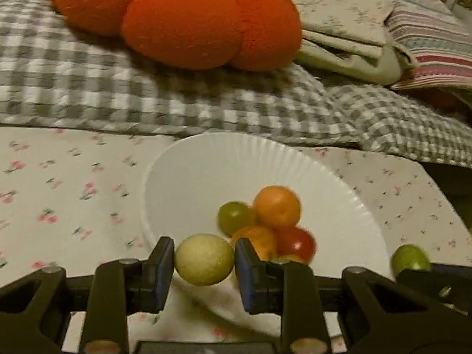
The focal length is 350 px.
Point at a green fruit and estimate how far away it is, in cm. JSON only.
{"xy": [203, 255], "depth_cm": 14.1}
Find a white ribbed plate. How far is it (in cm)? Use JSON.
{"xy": [208, 170], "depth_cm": 31.6}
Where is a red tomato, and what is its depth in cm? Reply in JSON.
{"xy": [294, 240], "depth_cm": 26.6}
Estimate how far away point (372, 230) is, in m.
0.295
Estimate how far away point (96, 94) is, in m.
0.342
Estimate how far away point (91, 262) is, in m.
0.233
